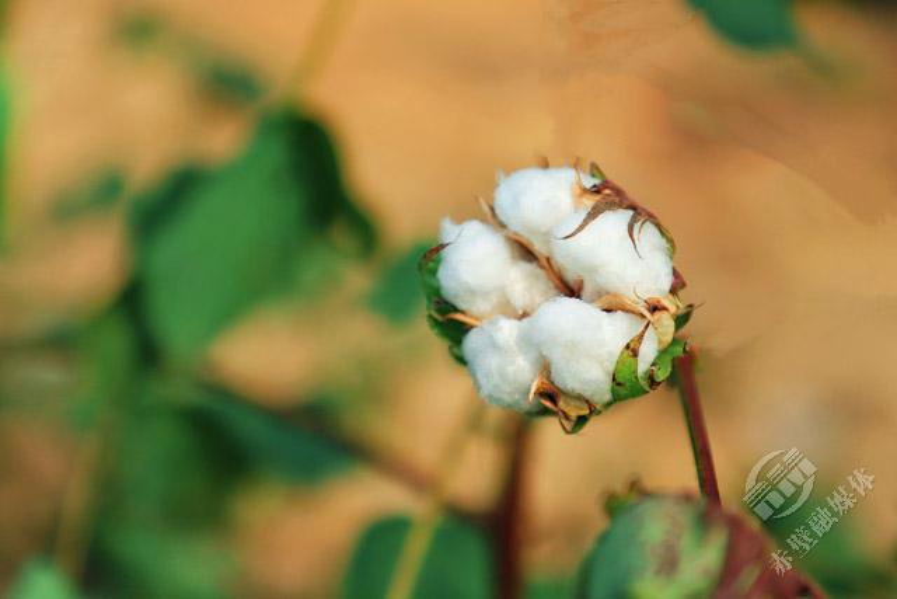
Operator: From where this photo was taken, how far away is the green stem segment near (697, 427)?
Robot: Approximately 0.423 metres.
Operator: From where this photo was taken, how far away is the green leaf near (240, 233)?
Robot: Approximately 0.649 metres.
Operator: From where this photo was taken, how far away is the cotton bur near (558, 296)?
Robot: Approximately 0.425 metres.
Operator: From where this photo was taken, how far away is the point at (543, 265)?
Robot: Approximately 0.428 metres.
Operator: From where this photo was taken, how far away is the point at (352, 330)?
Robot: Approximately 0.874 metres.
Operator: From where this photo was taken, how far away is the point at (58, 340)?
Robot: Approximately 0.823 metres.
